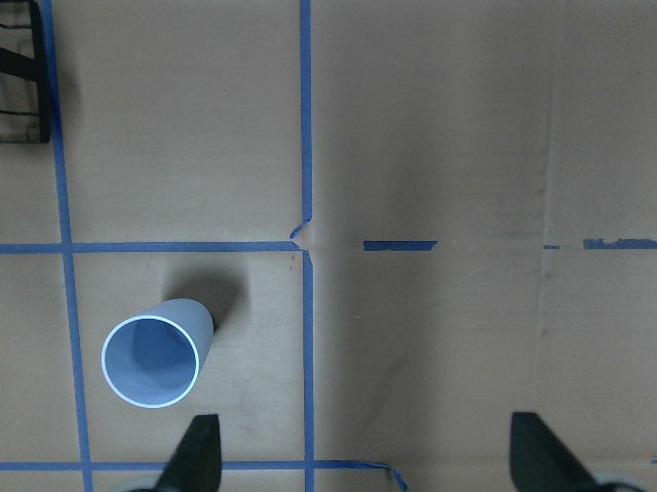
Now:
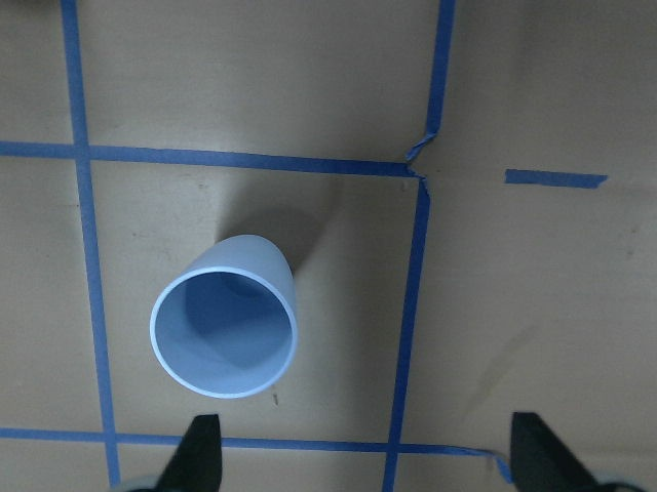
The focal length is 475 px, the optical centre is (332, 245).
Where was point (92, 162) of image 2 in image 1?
[74, 254]
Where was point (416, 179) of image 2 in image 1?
[300, 252]
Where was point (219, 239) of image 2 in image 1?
[161, 302]
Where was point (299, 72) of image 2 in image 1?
[212, 186]
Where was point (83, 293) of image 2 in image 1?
[67, 349]
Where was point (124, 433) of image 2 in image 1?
[97, 461]
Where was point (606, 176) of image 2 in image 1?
[436, 241]
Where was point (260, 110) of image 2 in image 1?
[187, 212]
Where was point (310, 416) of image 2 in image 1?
[241, 440]
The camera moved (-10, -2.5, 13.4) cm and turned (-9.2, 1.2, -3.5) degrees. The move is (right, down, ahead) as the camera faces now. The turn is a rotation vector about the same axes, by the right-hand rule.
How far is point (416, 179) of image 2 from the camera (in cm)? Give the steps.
Match in image 1: (300, 252)
Lens distortion: small
With the camera's turn undone = (300, 252) rotated by (9.2, -1.2, 3.5) degrees = (292, 173)
Parallax in x = 292 − 416 = -124 px
Pixels from centre = 292 − 332 = -40 px
Depth = (focal length × move right − pixels from centre × move ahead) / parallax = (475 × (-10) − (-40) × 13.4) / (-124) = (-4750 − (-536)) / (-124) = -4214 / (-124) = 34.0 cm
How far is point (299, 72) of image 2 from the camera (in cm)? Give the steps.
Match in image 1: (212, 186)
Lens distortion: small
With the camera's turn undone = (212, 186) rotated by (9.2, -1.2, 3.5) degrees = (203, 98)
Parallax in x = 203 − 299 = -96 px
Pixels from centre = 203 − 332 = -129 px
Depth = (focal length × move right − pixels from centre × move ahead) / parallax = (475 × (-10) − (-129) × 13.4) / (-96) = (-4750 − (-1728.6)) / (-96) = -3021.4 / (-96) = 31.5 cm
